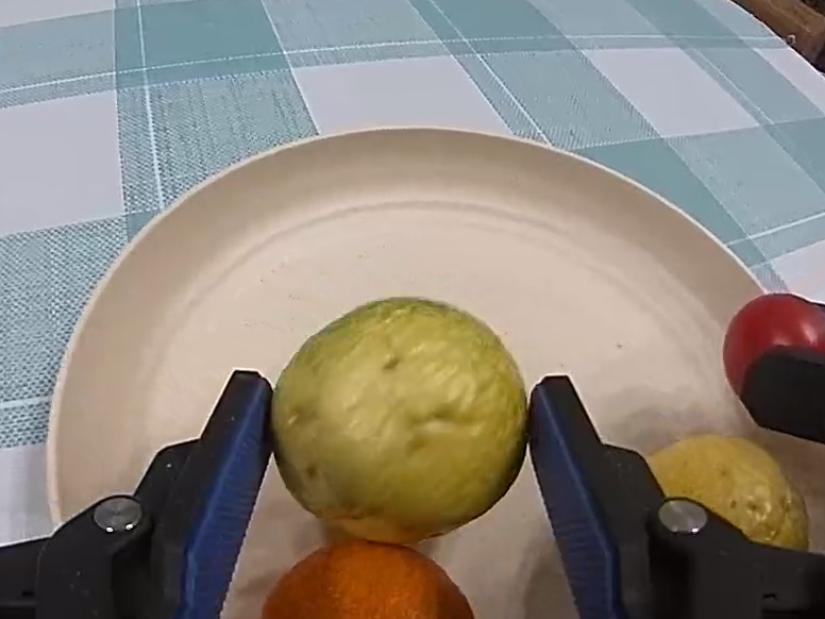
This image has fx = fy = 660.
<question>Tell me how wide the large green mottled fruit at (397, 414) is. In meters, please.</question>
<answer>Around 0.045 m</answer>
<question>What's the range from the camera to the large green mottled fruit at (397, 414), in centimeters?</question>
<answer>Around 10.2 cm</answer>
